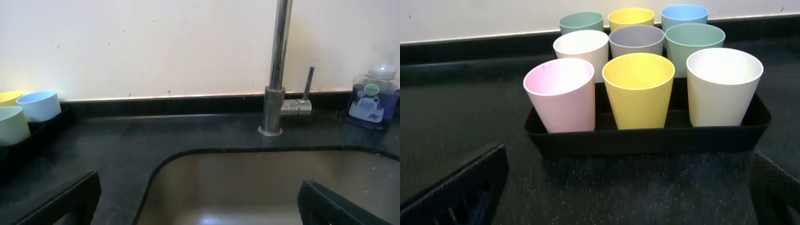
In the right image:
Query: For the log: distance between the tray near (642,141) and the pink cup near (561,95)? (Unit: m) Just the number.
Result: 0.100
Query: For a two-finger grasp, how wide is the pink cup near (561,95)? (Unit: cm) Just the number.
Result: 6.6
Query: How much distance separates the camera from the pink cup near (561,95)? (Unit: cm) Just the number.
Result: 24.3
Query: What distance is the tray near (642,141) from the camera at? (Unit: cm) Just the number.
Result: 27.3
